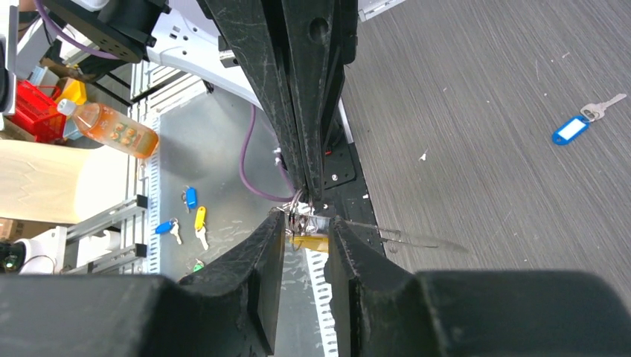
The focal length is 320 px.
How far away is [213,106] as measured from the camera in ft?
2.453

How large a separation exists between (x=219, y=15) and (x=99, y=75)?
1567 mm

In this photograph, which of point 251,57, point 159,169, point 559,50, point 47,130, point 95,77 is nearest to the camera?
point 251,57

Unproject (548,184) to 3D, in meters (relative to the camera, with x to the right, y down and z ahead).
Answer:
(0.315, 0.002, 0.424)

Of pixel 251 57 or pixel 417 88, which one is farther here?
pixel 417 88

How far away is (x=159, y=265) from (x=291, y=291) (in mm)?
317

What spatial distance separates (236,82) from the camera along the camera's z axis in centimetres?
42.6

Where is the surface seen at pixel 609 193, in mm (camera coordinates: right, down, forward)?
(369, 14, 394)

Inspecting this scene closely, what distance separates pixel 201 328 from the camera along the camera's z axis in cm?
4.8

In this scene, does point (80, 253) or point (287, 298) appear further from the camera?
point (80, 253)

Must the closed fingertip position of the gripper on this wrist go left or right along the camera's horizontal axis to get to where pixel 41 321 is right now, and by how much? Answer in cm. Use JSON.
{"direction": "left", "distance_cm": 2.4}

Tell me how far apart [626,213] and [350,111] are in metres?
0.404

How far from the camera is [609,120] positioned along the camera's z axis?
0.416m

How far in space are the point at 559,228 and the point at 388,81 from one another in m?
0.343

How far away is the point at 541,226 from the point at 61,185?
181.4 centimetres

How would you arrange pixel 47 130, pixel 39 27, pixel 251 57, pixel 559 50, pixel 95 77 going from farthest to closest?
pixel 47 130, pixel 95 77, pixel 39 27, pixel 559 50, pixel 251 57

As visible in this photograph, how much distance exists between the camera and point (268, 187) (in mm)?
613

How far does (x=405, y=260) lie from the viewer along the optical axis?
18.56 inches

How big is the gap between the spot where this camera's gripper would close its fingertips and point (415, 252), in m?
0.365

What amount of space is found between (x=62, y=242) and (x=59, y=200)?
879 millimetres

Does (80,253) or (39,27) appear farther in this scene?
(80,253)

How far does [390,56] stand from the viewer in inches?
23.11

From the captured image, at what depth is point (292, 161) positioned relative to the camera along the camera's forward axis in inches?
5.95

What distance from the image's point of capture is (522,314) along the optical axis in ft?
0.104

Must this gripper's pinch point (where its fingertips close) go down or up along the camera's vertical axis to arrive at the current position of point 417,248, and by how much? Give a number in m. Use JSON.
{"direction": "down", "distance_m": 0.078}

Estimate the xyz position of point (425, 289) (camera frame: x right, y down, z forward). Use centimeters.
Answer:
(1.2, 1.1, 3.4)

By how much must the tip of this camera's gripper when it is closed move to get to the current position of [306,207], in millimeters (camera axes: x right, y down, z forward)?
(0, -5, 21)
